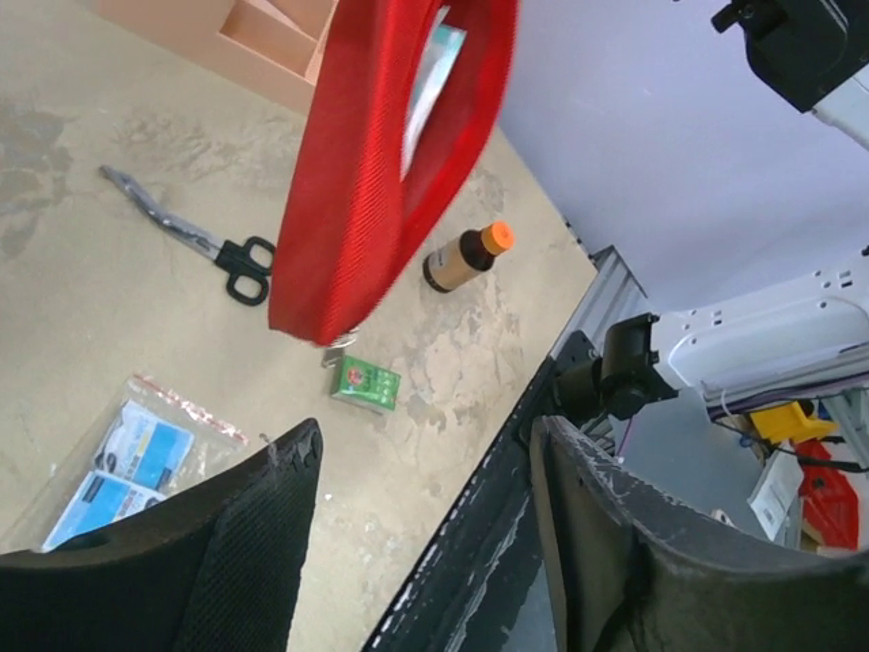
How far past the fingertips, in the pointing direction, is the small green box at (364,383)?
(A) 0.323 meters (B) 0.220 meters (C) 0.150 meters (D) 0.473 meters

B

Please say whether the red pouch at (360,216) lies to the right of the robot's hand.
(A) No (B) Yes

A

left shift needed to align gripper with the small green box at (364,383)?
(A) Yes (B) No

A

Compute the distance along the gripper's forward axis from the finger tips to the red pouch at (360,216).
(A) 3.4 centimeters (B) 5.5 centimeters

B

